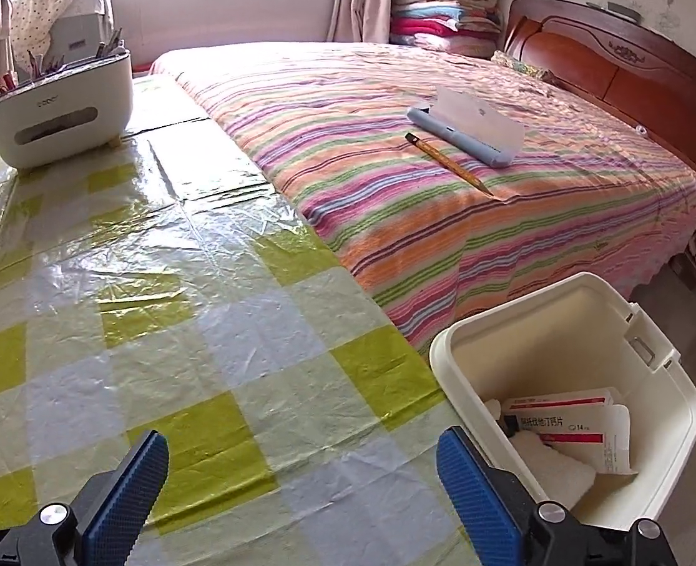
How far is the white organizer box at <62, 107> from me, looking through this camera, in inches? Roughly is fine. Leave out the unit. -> 13
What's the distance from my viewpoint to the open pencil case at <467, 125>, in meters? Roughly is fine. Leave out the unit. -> 0.47
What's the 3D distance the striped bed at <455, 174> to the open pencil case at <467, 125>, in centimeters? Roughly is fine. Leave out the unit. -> 12
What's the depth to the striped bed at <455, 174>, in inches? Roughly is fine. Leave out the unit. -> 16
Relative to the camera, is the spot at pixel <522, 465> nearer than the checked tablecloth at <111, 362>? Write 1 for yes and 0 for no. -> 1
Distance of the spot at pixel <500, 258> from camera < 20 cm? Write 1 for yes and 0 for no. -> 0
